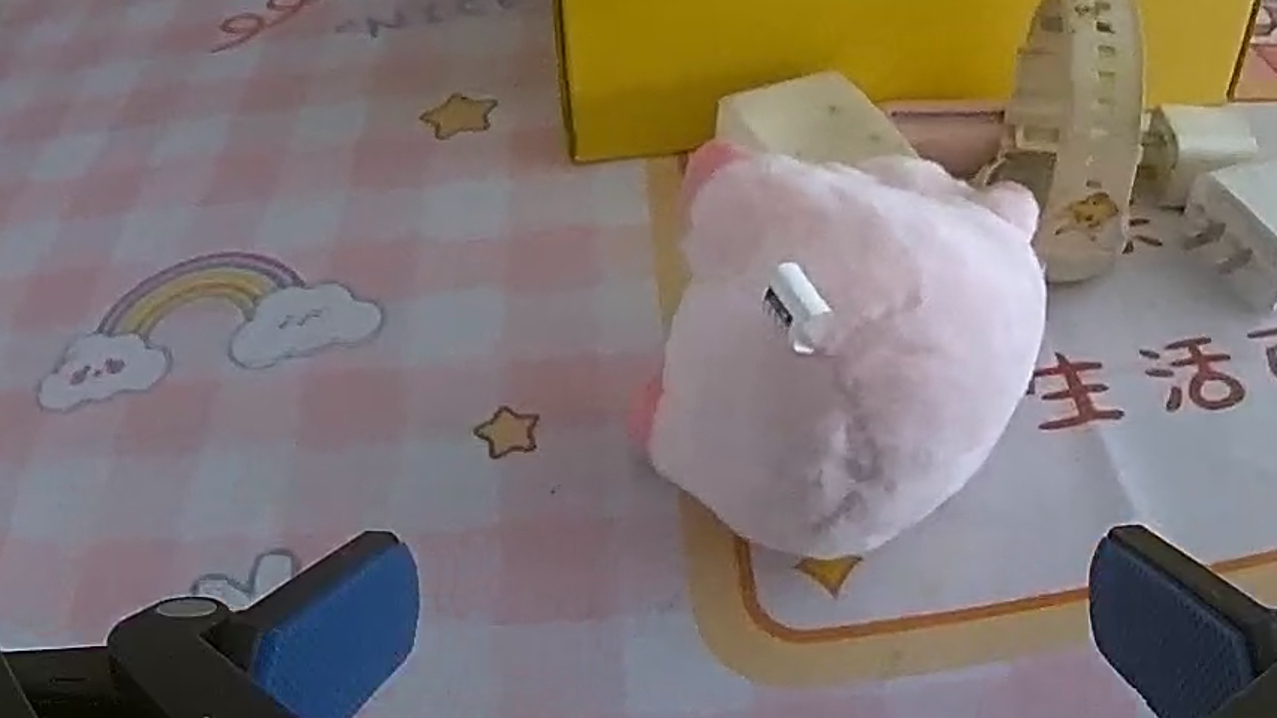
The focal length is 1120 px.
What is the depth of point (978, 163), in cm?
33.7
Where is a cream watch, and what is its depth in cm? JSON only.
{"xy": [1084, 109], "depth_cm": 26.3}
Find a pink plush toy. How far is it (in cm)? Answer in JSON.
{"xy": [842, 346], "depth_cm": 19.4}
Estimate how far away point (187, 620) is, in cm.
9.1
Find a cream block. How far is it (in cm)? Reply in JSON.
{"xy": [815, 124], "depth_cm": 31.2}
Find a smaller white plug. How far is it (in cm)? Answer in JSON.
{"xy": [1202, 136], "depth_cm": 32.1}
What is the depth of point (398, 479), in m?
0.252
